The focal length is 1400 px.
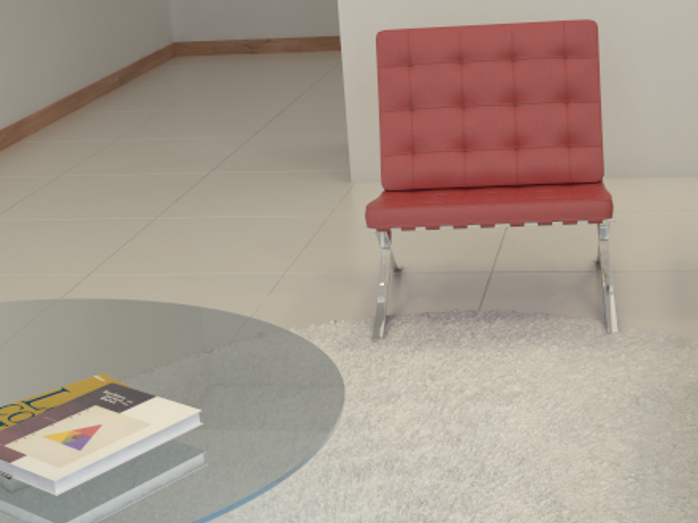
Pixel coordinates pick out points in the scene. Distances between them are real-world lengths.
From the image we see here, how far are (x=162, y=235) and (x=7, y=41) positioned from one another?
7.34 feet

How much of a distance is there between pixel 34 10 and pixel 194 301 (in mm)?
3340

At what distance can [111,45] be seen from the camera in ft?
27.4

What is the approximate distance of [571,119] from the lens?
4298 millimetres

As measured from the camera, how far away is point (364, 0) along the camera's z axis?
5578mm

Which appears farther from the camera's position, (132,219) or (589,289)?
(132,219)

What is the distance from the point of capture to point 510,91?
170 inches

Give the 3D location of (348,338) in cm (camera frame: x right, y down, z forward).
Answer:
(0, 22, 410)

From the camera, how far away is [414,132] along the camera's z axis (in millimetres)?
4360

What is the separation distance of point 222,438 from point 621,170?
3377mm

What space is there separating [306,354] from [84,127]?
471cm

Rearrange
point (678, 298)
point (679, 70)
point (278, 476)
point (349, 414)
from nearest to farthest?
point (278, 476)
point (349, 414)
point (678, 298)
point (679, 70)

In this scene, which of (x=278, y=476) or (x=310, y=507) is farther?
(x=310, y=507)

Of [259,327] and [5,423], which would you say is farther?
[259,327]

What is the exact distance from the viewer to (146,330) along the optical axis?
10.2ft

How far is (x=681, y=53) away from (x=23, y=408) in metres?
3.48

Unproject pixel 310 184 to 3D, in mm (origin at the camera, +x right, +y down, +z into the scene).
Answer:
(-161, -323, 5860)

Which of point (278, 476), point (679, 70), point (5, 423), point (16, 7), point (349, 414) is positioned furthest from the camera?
point (16, 7)

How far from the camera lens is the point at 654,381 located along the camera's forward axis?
11.9ft

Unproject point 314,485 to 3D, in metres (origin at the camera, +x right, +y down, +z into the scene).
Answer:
(-0.08, 0.51, 3.22)

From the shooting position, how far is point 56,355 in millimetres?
3005

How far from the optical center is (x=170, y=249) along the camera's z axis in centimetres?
511

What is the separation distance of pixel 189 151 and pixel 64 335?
11.7 feet
